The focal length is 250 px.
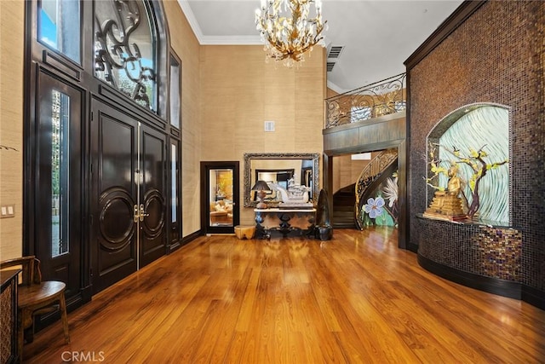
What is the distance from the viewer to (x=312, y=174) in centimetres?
748

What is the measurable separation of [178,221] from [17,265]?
367cm

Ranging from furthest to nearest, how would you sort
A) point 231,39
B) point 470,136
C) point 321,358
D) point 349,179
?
point 349,179, point 231,39, point 470,136, point 321,358

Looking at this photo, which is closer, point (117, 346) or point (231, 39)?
point (117, 346)

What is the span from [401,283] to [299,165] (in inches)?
177

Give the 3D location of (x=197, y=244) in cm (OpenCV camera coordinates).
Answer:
(-184, 152, 619)

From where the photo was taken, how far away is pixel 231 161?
7.45 metres

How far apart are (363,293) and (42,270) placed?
345 cm

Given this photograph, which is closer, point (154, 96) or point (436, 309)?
point (436, 309)

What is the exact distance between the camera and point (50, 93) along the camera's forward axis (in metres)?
2.53

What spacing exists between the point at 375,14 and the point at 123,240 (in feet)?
25.0

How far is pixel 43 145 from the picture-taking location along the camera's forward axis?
244cm

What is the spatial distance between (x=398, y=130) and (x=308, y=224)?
323 centimetres

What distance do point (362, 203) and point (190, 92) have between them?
6.18 metres

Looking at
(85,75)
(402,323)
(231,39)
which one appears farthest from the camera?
(231,39)

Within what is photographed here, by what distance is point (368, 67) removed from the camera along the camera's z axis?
367 inches

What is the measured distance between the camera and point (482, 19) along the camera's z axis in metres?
3.69

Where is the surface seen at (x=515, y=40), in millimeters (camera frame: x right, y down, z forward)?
(3070, -1785, 3203)

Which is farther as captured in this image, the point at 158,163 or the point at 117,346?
the point at 158,163

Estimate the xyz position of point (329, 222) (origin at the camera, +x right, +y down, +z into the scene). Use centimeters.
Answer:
(152, 106, 670)

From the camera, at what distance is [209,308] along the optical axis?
279 cm

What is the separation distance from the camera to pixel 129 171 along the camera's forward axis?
3906 millimetres

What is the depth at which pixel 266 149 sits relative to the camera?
747cm
